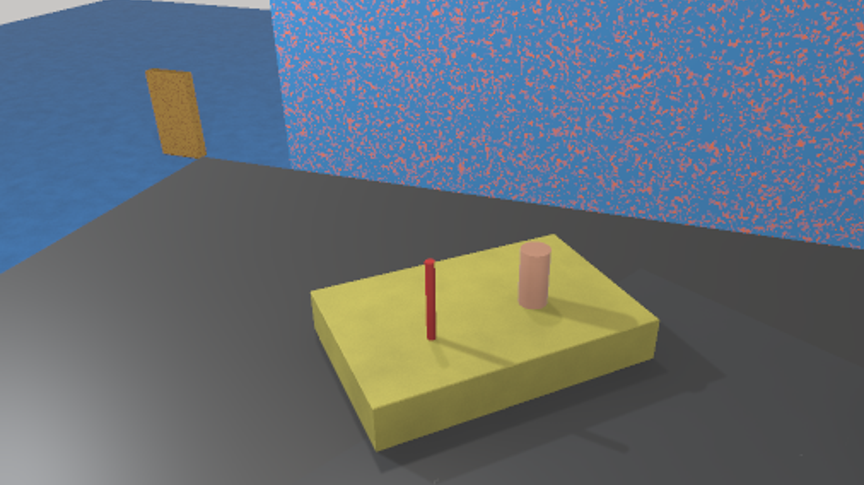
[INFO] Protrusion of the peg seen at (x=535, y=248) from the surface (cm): 3
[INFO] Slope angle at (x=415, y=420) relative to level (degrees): 90
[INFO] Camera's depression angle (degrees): 29
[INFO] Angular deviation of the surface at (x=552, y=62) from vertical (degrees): 0
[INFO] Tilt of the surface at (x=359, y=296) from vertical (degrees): 90
